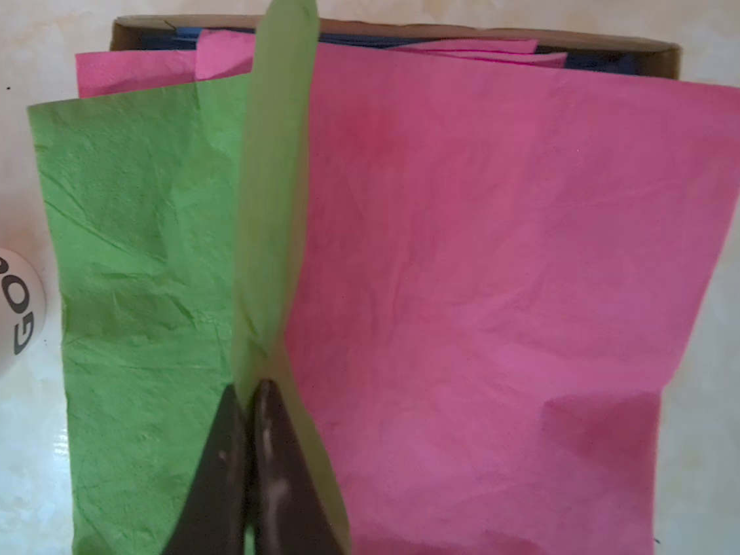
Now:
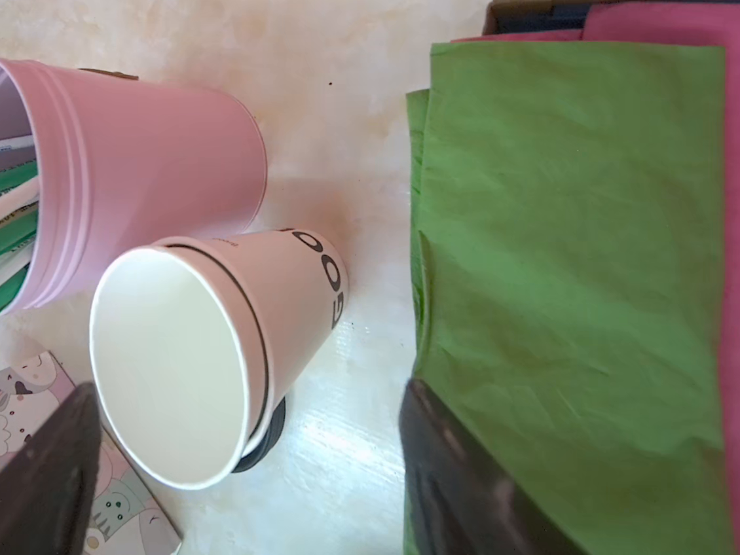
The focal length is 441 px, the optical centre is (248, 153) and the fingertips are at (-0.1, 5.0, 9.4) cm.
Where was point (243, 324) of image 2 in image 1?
out of view
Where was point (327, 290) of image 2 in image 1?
[6, 316]
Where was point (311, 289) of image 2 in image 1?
out of view
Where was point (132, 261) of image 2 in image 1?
out of view
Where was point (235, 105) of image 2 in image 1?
out of view
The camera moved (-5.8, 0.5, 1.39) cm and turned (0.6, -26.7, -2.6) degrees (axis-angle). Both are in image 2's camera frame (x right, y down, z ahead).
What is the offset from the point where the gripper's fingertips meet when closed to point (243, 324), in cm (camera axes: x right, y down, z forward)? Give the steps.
Same point in image 1: out of view, so can't triangulate
Depth: about 15.9 cm
Right of the camera: about -0.2 cm
Down from the camera: about 5.8 cm
From the fingertips = (right, down, depth) - fingertips = (-0.2, 5.8, 15.9) - (-0.1, 5.0, 9.4) = (-0.1, 0.8, 6.5) cm
Is that point where the fingertips would close? no
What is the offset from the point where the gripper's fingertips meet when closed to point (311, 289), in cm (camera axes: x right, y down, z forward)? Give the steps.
Same point in image 1: out of view, so can't triangulate
Depth: about 21.6 cm
Right of the camera: about 3.1 cm
Down from the camera: about 6.3 cm
From the fingertips = (right, down, depth) - fingertips = (3.1, 6.3, 21.6) - (-0.1, 5.0, 9.4) = (3.2, 1.3, 12.2) cm
Is that point where the fingertips would close? no
